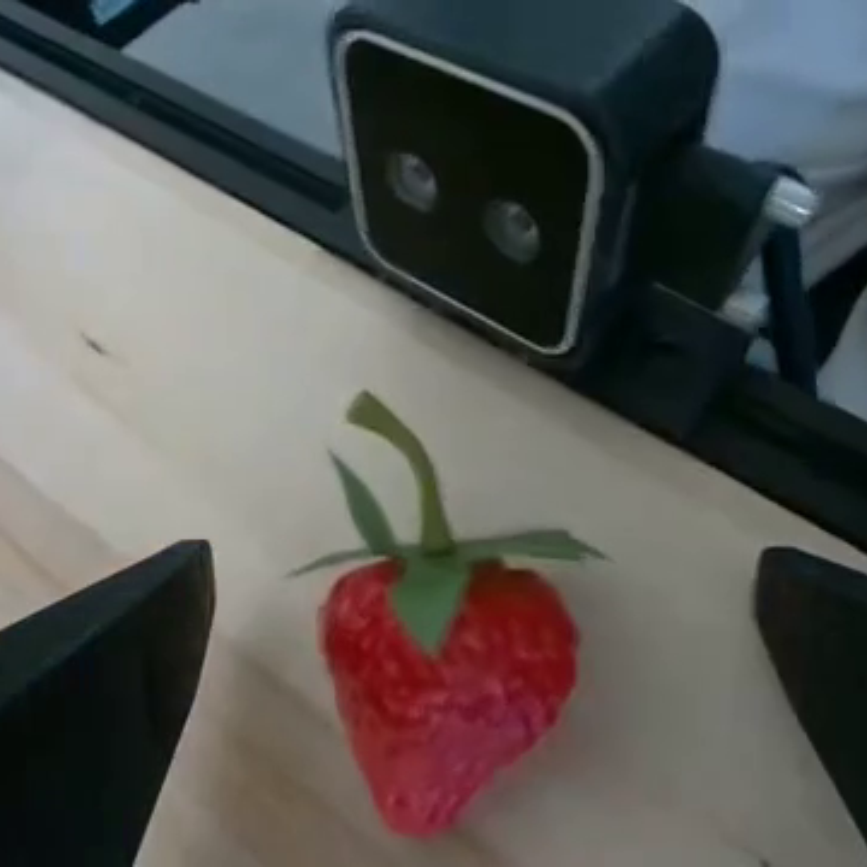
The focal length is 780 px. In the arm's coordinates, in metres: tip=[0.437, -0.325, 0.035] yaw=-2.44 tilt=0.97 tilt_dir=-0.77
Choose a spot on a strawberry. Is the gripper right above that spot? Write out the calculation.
Strawberry: at (449, 687)
Going straight down, the gripper lands at: (490, 576)
Error right in the picture ≈ -0.005 m
Error up in the picture ≈ -0.021 m
Picture right, in the arm's axes = (cos(yaw), sin(yaw)) = (cos(-2.44), sin(-2.44)) = (-0.764, -0.645)
Picture up, in the arm's axes = (-sin(yaw), cos(yaw)) = (0.645, -0.764)
Move = error right · picture right + error up · picture up = -0.005 · (-0.764, -0.645) + (-0.021) · (0.645, -0.764) = (-0.010, 0.019) m
Target = tip + move = (0.437, -0.325) + (-0.010, 0.019) = (0.427, -0.306) m
Distance to move = √((-0.010)² + 0.019²) = 0.021 m
Lined up (within 0.02 m)? 0.021 ≥ 0.02, so no
